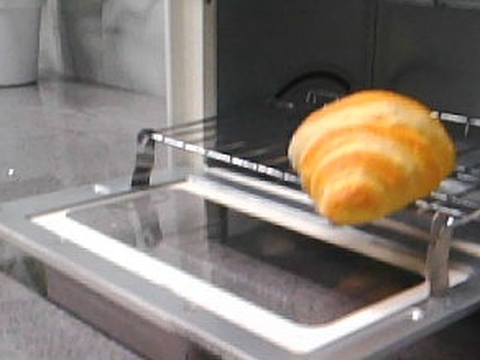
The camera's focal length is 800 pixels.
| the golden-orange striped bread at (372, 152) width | 7.4cm |
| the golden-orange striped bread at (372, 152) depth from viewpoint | 37.2cm |
